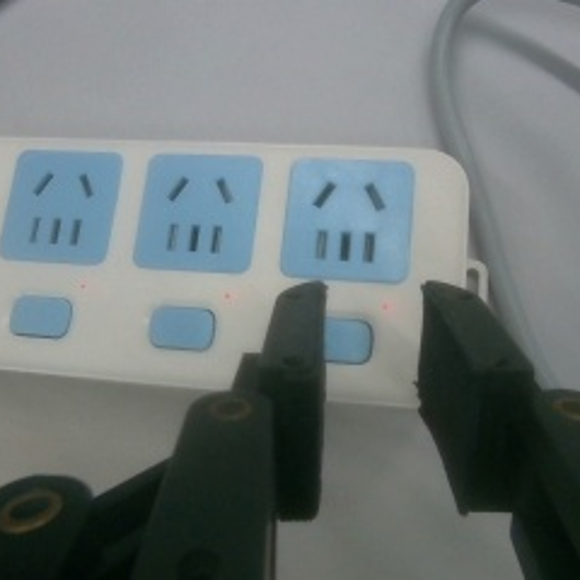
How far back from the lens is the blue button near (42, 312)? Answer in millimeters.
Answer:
147 mm
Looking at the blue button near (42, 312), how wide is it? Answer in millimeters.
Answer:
12 mm
